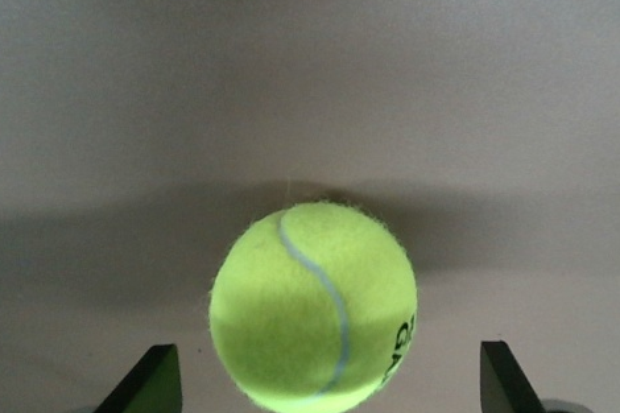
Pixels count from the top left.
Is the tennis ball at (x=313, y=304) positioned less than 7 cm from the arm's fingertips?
yep
